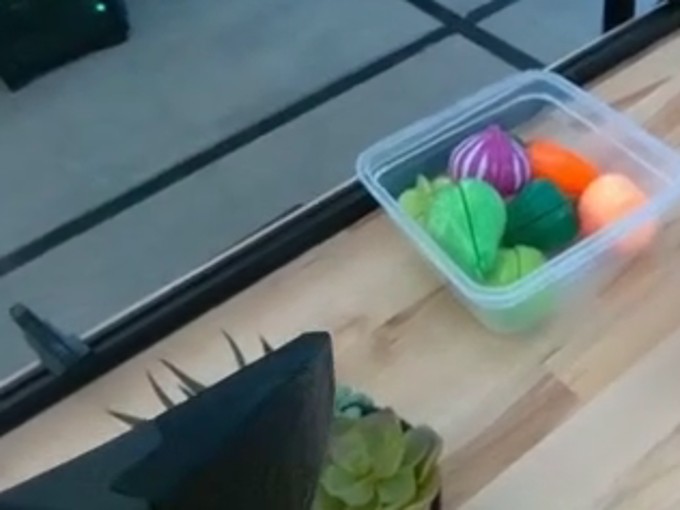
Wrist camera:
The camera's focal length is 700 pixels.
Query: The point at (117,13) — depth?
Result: About 269 cm from the camera.
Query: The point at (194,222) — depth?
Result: About 195 cm from the camera.
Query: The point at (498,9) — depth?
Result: About 236 cm from the camera.
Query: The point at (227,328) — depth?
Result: About 50 cm from the camera.
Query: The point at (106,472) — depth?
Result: About 7 cm from the camera.
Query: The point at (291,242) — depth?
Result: About 53 cm from the camera.
